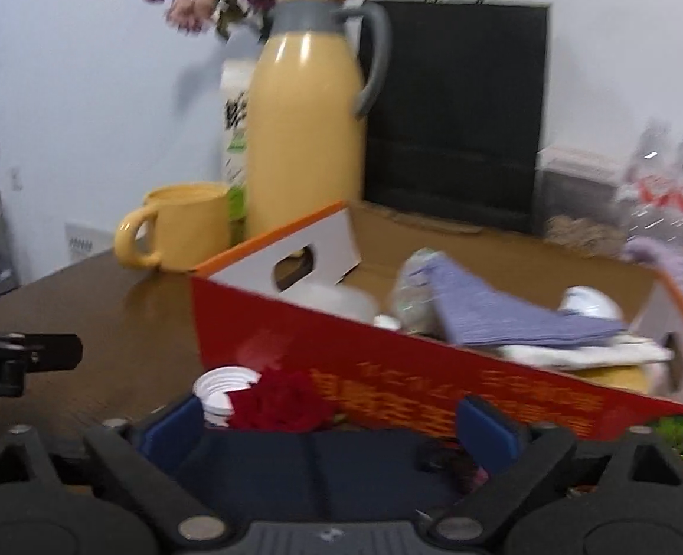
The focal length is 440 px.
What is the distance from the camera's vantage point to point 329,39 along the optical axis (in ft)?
1.41

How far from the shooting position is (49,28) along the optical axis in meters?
0.95

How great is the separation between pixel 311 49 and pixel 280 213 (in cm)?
18.6

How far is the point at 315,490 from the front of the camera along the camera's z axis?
163 mm

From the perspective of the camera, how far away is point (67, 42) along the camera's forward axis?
931 mm

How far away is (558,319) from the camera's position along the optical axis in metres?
0.21

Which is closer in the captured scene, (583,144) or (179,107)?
(583,144)

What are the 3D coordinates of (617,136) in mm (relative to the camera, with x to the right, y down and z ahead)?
(391, -204, 509)

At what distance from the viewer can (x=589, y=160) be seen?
415mm

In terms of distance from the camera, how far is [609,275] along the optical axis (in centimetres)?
35.2

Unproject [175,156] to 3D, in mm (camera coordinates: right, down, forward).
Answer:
(-358, -265, 879)

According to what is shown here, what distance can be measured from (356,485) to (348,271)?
300mm

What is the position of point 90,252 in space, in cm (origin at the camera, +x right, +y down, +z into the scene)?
(-73.6, -7.8, 113.8)

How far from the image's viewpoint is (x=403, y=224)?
0.43 metres

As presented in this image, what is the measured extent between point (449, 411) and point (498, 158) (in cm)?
38.1

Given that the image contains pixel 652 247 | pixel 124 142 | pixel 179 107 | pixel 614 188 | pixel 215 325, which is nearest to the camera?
pixel 215 325

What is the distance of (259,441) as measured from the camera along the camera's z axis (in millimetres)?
188

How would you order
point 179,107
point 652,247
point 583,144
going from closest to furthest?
point 652,247, point 583,144, point 179,107

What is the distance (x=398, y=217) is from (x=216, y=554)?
400 mm

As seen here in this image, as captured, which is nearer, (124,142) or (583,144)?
(583,144)

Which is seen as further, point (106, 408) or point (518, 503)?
point (106, 408)

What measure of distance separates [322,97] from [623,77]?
42.7 centimetres

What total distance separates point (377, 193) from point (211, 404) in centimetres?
42.4
